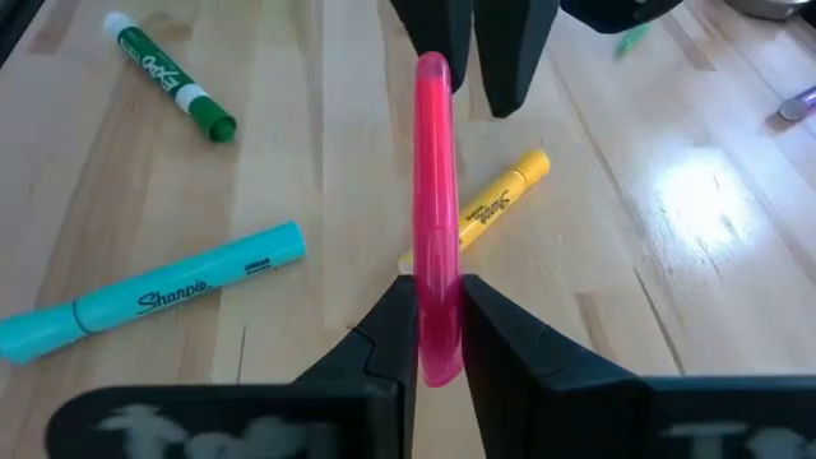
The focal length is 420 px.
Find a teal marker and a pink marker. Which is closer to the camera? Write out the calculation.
Teal marker: pixel (35, 332), depth ≈ 15.9 cm
Pink marker: pixel (437, 272), depth ≈ 11.0 cm
Comparison: 11.0 < 15.9
Answer: pink marker
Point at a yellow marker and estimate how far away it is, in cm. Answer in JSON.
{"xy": [488, 205], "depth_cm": 22.7}
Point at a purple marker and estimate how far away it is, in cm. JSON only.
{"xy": [794, 109], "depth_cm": 34.3}
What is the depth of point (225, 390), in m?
0.035
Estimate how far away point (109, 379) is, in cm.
16.7
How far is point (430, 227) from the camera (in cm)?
11.4
